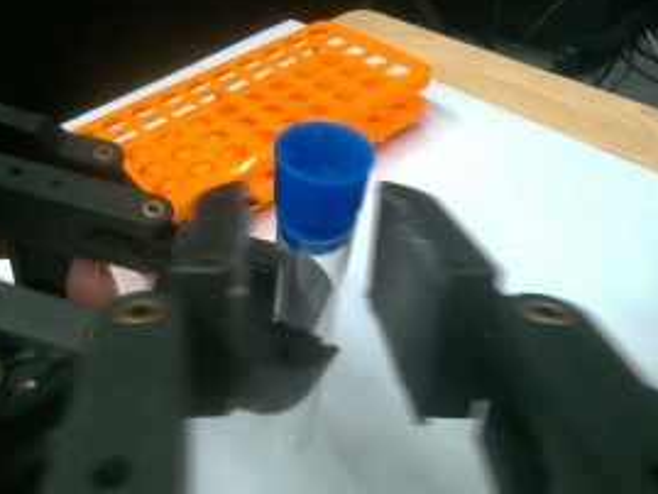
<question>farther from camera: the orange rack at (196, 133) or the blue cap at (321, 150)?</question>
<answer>the orange rack</answer>
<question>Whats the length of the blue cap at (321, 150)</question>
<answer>0.7 inches</answer>
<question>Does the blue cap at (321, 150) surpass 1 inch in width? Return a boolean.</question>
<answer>false</answer>
